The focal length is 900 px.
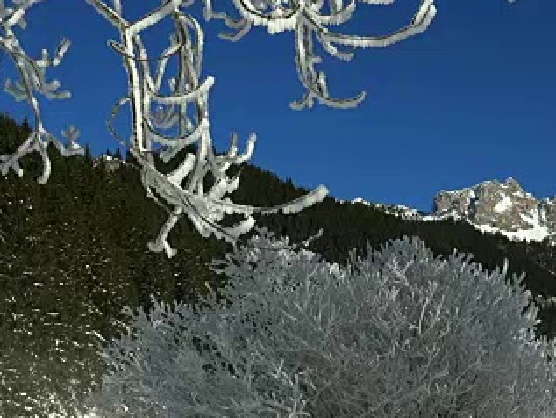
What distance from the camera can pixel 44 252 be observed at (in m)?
47.1

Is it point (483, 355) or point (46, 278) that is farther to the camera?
point (46, 278)

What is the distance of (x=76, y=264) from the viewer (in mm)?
49525

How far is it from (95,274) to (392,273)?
44574 millimetres

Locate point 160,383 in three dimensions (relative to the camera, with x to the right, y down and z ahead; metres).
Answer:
(-1.00, 1.49, 7.72)

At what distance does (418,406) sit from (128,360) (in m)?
3.33

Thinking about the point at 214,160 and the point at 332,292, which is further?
the point at 332,292

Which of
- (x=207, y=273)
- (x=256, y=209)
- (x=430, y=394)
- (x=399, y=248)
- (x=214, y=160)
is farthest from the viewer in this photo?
(x=207, y=273)

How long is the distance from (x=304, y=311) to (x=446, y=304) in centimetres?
122

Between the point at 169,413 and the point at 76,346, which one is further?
the point at 76,346

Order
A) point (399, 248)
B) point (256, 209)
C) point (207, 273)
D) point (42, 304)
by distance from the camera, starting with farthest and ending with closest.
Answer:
1. point (207, 273)
2. point (42, 304)
3. point (399, 248)
4. point (256, 209)

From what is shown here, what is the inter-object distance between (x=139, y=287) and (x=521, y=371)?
159 feet

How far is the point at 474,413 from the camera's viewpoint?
699 centimetres

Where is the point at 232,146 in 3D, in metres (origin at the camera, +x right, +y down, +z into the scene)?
(-0.11, -0.15, 2.22)

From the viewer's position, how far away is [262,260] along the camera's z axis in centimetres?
847

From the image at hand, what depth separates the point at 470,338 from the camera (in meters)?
7.12

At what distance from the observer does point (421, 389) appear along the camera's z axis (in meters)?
6.62

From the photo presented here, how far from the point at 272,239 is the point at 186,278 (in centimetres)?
4739

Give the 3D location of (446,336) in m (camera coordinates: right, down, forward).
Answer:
(1.36, 1.03, 7.20)

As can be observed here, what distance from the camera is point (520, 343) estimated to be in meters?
7.31

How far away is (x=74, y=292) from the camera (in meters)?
47.9

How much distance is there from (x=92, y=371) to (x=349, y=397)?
40.8 m

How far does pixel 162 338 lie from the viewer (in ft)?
27.5
